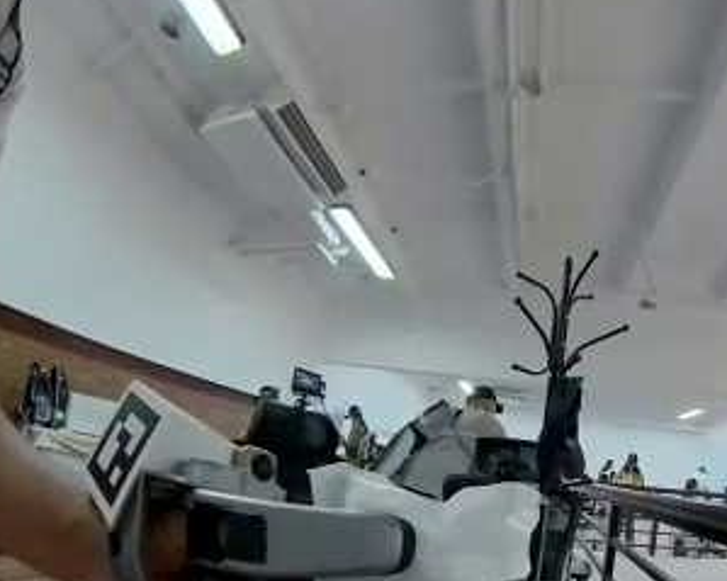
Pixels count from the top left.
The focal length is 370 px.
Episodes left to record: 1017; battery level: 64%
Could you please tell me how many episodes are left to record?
1017 episodes

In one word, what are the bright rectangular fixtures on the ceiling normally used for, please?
Lighting

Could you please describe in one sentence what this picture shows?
It is a tilted view of a large indoor space with a white ceiling and bright lights, with a black-and-white square marker and grey gripper-like equipment in the foreground, a black branching stand, a railing and several people further back.

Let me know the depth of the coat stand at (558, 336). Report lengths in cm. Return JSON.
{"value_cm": 113}

